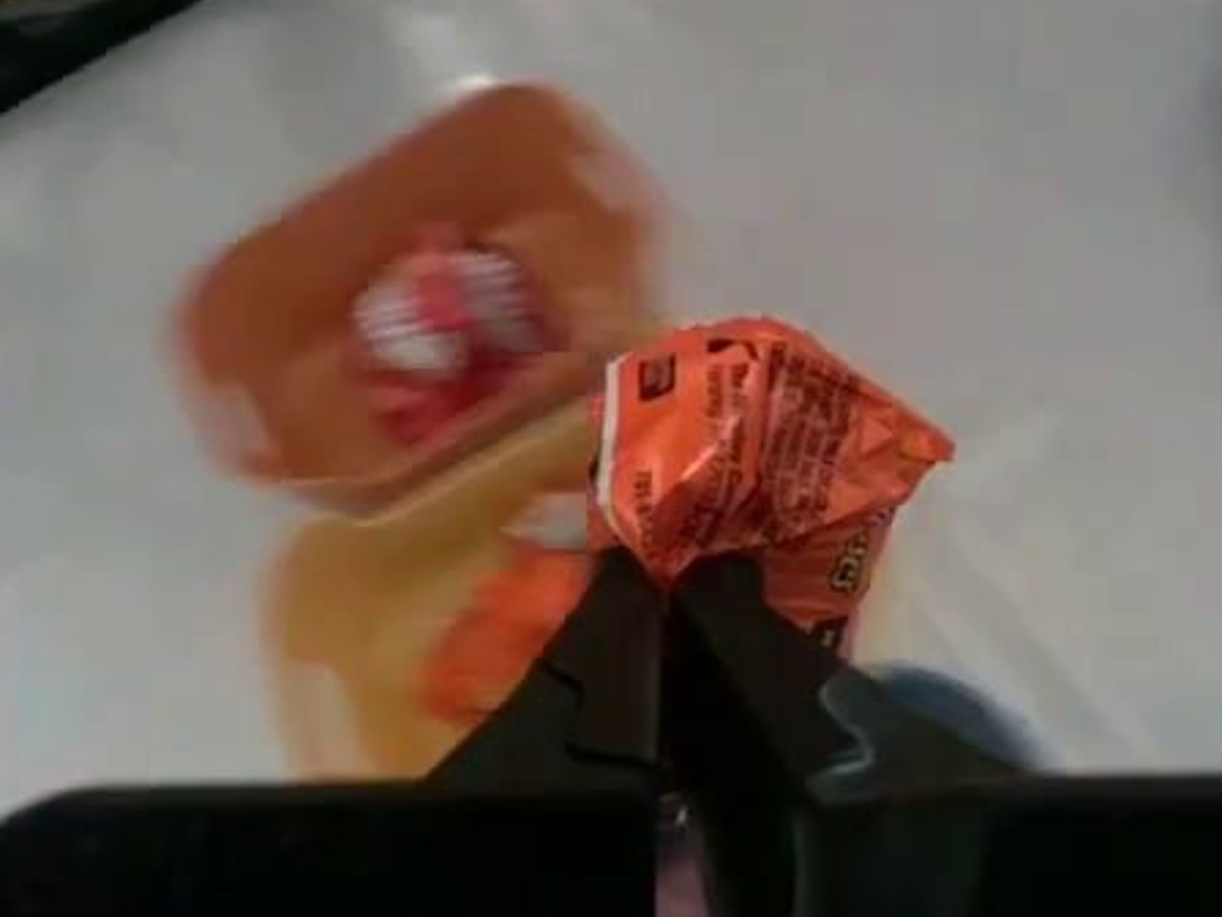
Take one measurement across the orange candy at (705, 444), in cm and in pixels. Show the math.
Actual span ≈ 3.7 cm
Endpoints: (605, 396), (888, 532)
Span in pixels = √((888 - 605)² + (532 - 396)²) = 314 px
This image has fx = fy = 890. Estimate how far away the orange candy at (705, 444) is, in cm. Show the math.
Distance from the camera = focal length × actual span / span in pixels = 890 × 3.7 / 314 = 10.5 cm
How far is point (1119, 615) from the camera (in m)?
0.25
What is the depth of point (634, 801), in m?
0.04
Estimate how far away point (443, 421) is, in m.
0.29
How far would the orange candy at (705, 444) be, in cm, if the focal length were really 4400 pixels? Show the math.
Distance from the camera = focal length × actual span / span in pixels = 4400 × 3.7 / 314 = 51.8 cm
